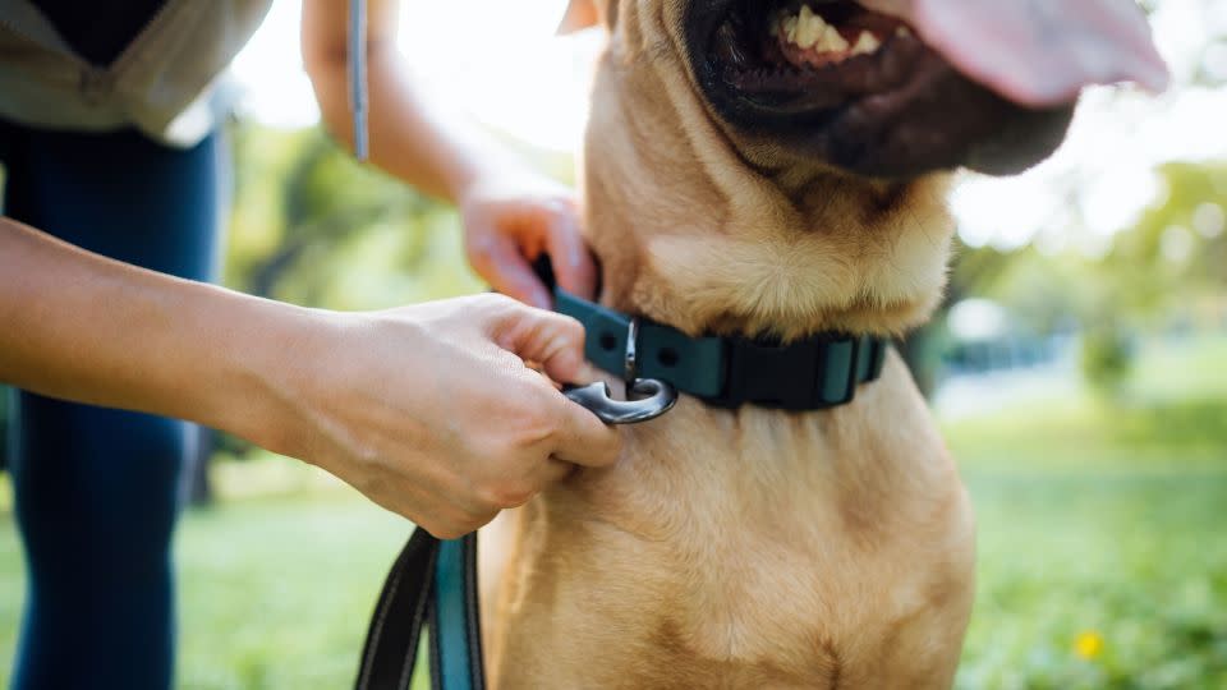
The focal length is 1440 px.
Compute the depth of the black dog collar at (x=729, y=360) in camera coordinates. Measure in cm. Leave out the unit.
50.7
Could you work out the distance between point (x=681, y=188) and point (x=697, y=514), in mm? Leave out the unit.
117
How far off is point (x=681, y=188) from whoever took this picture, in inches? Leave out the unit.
20.4
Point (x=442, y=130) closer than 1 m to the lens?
Yes
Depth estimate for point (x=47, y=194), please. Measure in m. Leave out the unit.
0.582
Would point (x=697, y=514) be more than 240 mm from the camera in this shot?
Yes
